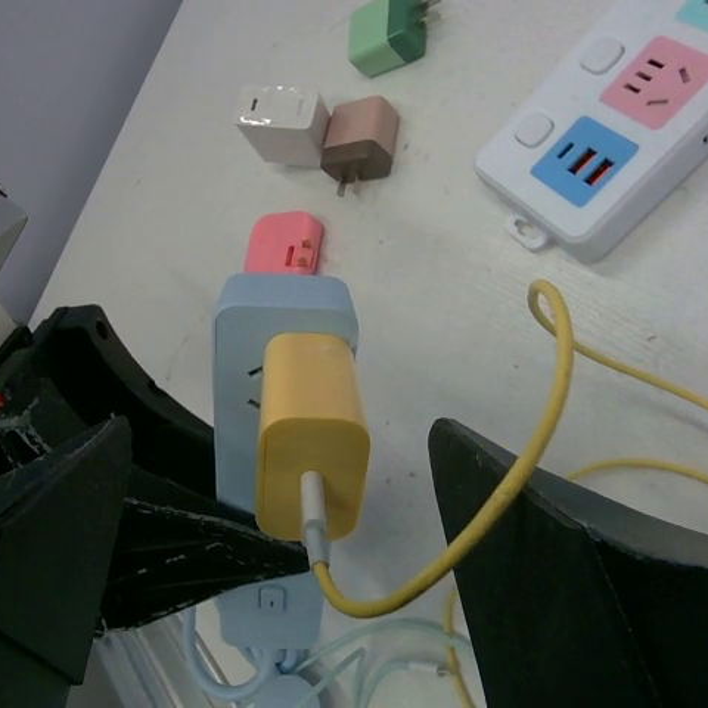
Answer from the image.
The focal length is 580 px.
Prompt: If a sonar at the camera pinged, whose echo would come back last, the yellow plug at (313, 428) or the pink plug at (283, 247)?
Response: the pink plug

Prompt: Suppose the image is a map with north at the top. Is the pink plug at (283, 247) north of the yellow plug at (313, 428)?
Response: yes

